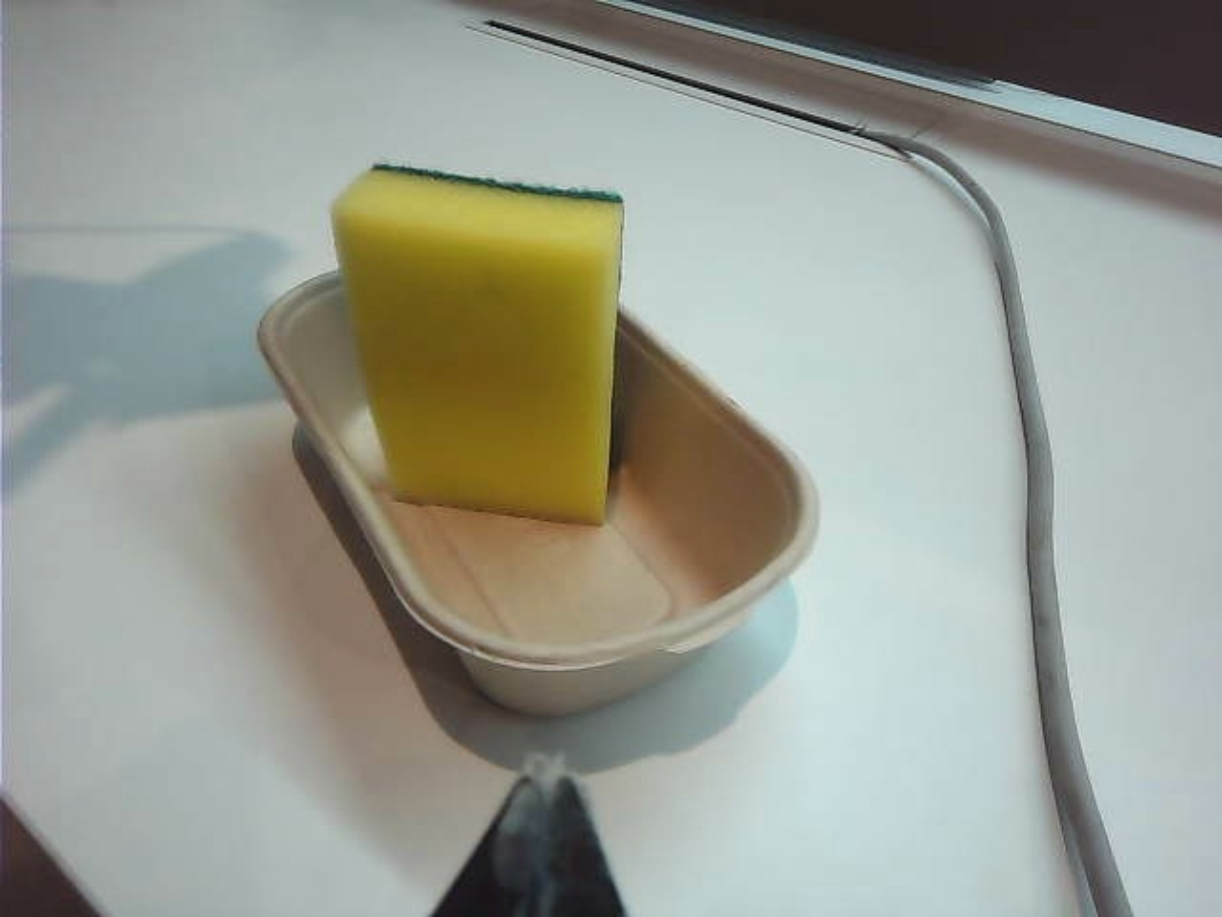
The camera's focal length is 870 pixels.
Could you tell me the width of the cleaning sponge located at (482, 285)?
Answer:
The estimated width of the cleaning sponge located at (482, 285) is 6.9 cm.
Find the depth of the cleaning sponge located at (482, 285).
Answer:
The camera is separated from the cleaning sponge located at (482, 285) by 21.7 cm.
